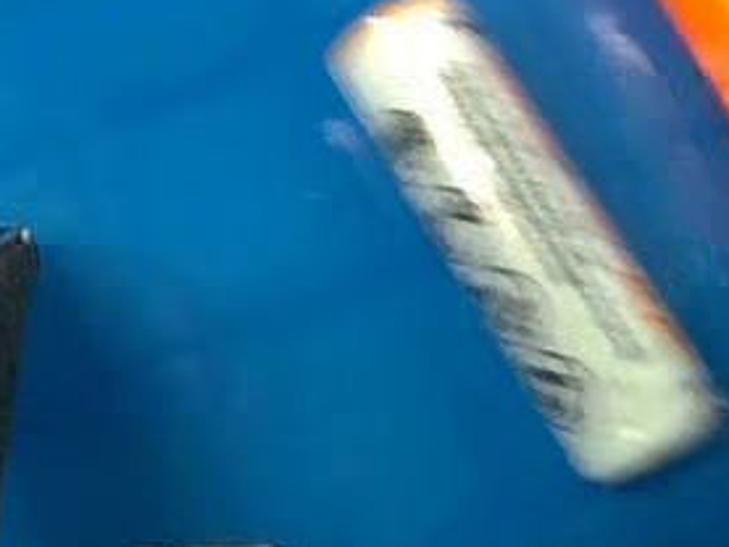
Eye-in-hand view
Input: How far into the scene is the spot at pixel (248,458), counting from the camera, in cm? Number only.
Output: 10.3
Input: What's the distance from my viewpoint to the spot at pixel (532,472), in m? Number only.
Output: 0.105
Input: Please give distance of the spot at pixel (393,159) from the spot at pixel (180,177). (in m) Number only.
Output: 0.022
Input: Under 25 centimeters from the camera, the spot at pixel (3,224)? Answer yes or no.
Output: yes
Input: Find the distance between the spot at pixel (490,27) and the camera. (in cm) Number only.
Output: 11.5
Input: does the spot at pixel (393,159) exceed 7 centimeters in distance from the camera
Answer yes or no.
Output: yes
